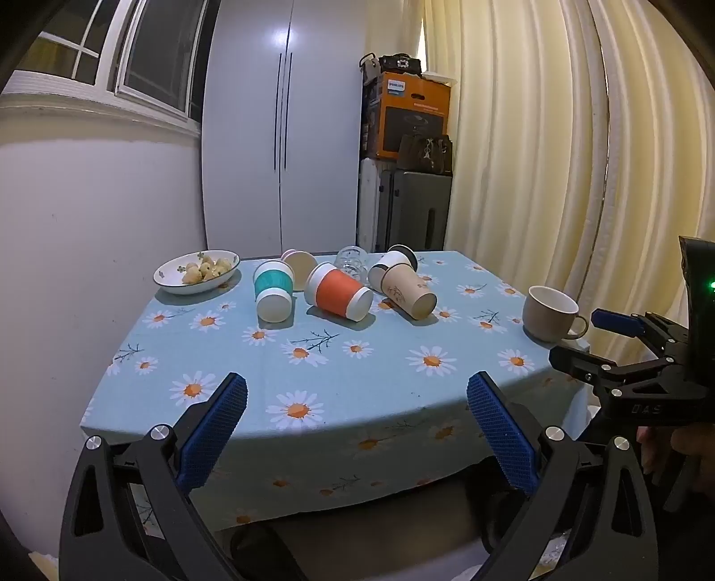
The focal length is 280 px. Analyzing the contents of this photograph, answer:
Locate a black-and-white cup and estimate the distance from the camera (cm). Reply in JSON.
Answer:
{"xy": [396, 260], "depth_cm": 52.2}

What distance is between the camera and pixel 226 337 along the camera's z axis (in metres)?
0.373

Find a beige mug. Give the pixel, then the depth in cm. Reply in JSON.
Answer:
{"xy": [551, 313], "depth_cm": 35.5}

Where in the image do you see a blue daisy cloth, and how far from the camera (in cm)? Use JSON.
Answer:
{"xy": [357, 371], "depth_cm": 33.2}

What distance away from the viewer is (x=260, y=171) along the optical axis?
4.853 feet

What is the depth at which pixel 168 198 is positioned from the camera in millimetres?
1001

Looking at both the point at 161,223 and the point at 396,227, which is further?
the point at 396,227

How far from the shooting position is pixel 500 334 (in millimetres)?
411

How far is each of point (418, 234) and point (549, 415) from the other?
1.152 m

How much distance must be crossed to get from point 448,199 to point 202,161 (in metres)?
1.465

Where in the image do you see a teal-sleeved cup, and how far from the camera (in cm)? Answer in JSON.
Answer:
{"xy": [271, 291], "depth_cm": 39.4}

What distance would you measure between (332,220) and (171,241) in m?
1.015

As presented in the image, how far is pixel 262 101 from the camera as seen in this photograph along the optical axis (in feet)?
4.170

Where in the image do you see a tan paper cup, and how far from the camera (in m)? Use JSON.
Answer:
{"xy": [409, 291], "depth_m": 0.434}

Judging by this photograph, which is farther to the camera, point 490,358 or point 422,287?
point 422,287

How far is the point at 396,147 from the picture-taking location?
1.372 metres

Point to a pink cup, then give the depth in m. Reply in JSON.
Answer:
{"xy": [298, 262], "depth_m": 0.496}

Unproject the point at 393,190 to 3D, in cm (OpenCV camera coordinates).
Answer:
(18.0, -56.5, 134.8)

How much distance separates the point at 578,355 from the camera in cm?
13.8

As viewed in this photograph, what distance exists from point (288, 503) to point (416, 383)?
0.261 m

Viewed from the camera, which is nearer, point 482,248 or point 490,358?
point 490,358

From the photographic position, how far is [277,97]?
1283 millimetres

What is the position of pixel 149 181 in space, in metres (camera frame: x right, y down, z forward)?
(-0.835, -0.470, 0.789)
